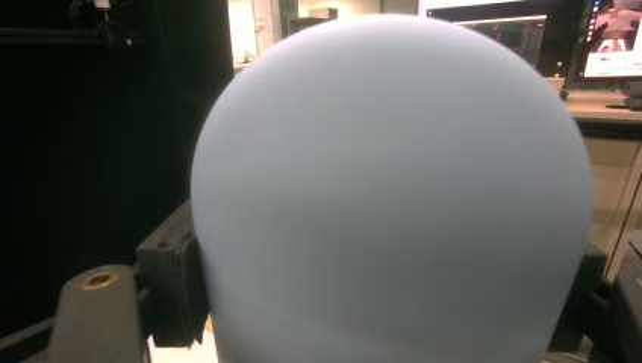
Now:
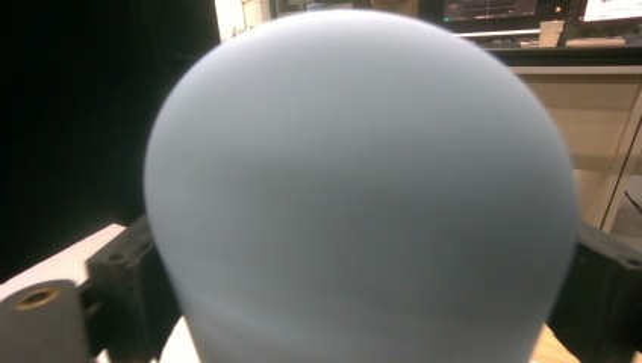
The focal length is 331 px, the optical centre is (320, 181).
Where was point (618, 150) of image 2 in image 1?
[620, 204]
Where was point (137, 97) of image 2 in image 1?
[152, 136]
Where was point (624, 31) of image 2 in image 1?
[622, 86]
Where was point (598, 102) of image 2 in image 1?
[599, 157]
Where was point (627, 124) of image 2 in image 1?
[628, 180]
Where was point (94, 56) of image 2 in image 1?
[116, 99]
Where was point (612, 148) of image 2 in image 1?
[614, 202]
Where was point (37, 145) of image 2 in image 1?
[55, 183]
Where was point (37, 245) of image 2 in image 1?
[47, 279]
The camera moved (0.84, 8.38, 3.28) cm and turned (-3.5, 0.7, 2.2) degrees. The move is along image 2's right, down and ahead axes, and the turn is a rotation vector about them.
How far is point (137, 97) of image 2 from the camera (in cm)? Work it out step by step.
In image 1: (152, 136)
Lens distortion: small
Without the rotation = (152, 136) rotated by (3.5, -0.7, -2.2) degrees = (143, 122)
Parallax in y = 122 − 97 = 25 px
Pixels from centre = 122 − 181 = -59 px
Depth = (focal length × move down − pixels from centre × move ahead) / parallax = (331 × 8.38 − (-59) × 3.28) / 25 = (2773.78 − (-193.52)) / 25 = 2967.3 / 25 = 118.7 cm
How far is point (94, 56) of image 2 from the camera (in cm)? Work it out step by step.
In image 1: (116, 99)
Lens distortion: small
Without the rotation = (116, 99) rotated by (3.5, -0.7, -2.2) degrees = (103, 85)
Parallax in y = 85 − 56 = 29 px
Pixels from centre = 85 − 181 = -96 px
Depth = (focal length × move down − pixels from centre × move ahead) / parallax = (331 × 8.38 − (-96) × 3.28) / 29 = (2773.78 − (-314.88)) / 29 = 3088.66 / 29 = 106.5 cm
